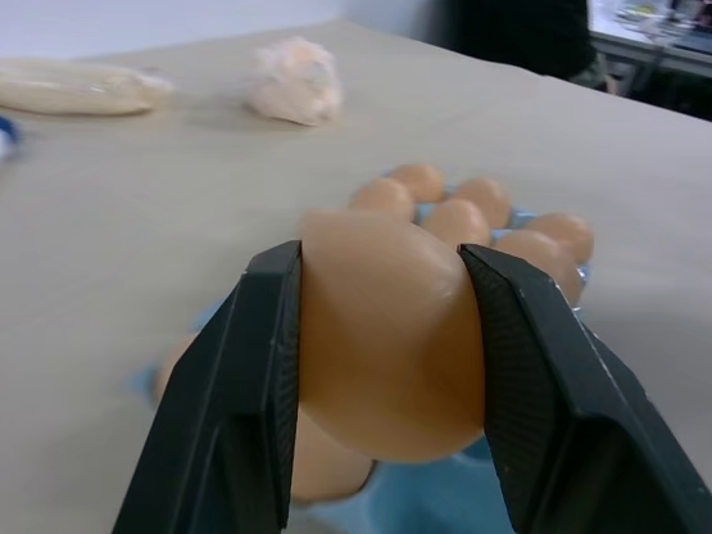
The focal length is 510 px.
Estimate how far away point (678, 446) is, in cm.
6.2
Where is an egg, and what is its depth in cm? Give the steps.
Pixel: (457, 220)
Endpoints: (436, 207), (488, 243)
Span in the image = √((488 − 436)² + (243 − 207)²) = 63 px
Real span ≈ 3.6 cm
Distance = focal length × real span ÷ span in the image = 510 × 3.6 ÷ 63 = 29.1 cm
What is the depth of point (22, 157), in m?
0.383
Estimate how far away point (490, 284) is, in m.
0.084
